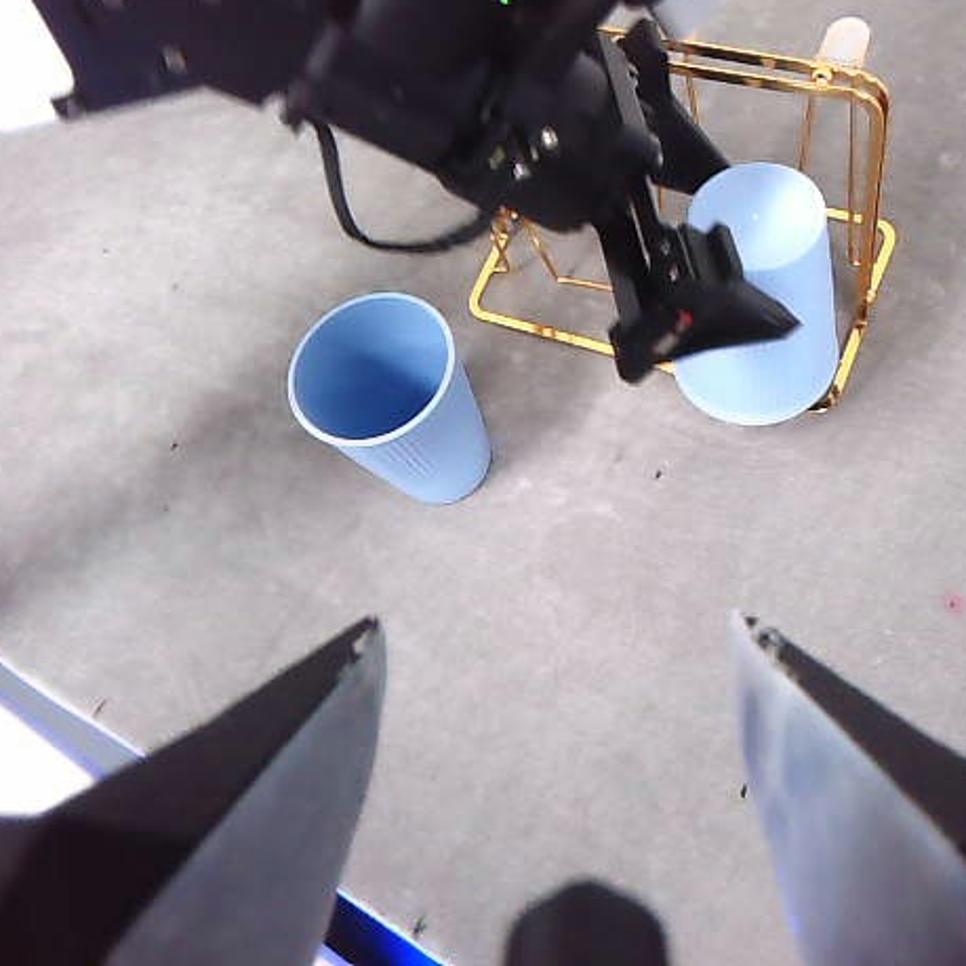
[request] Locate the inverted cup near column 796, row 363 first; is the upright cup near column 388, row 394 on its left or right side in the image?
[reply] left
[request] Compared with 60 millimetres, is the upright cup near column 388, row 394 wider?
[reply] yes
